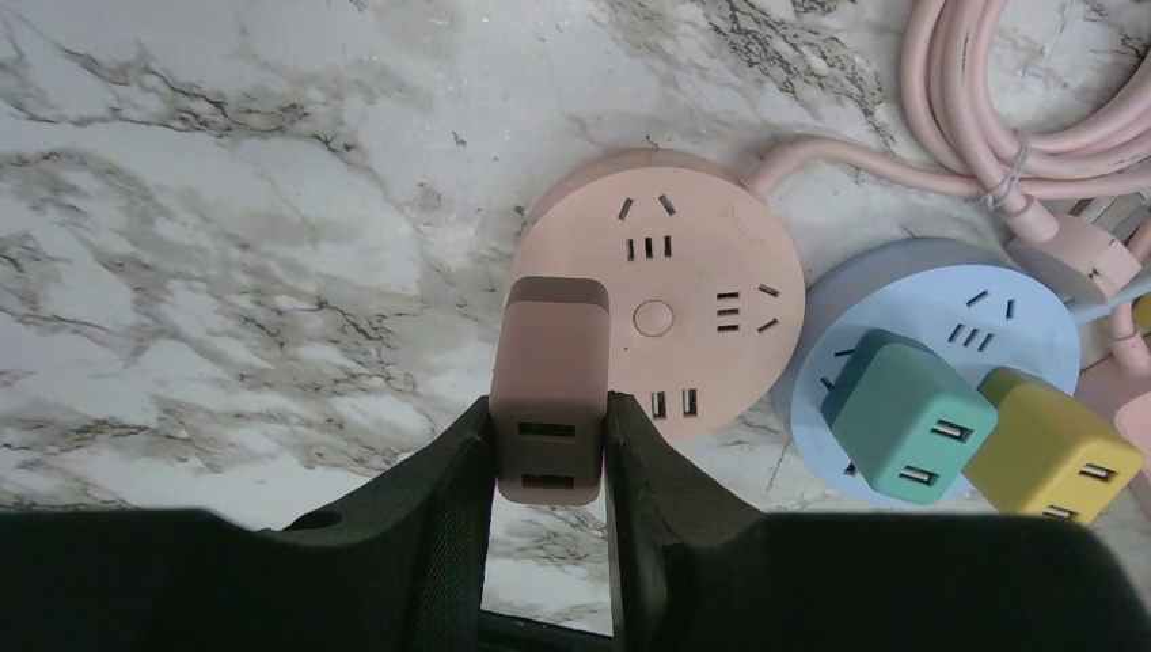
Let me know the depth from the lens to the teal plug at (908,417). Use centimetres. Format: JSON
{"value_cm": 17.7}

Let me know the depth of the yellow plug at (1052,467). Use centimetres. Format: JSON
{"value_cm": 18.3}

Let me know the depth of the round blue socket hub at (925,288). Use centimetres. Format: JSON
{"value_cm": 20.4}

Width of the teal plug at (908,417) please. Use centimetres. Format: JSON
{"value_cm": 4.9}

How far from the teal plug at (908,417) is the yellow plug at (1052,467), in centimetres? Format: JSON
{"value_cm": 5.3}

